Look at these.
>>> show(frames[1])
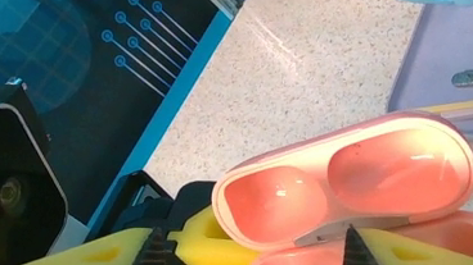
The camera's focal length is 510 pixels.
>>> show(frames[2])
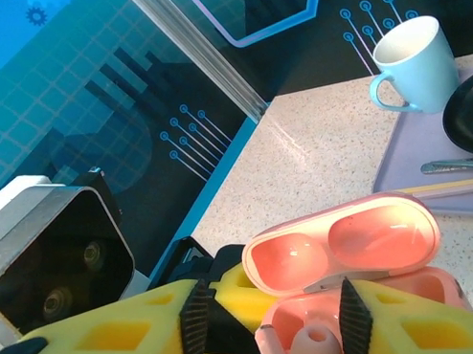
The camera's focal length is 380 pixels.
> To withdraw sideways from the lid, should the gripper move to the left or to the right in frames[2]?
left
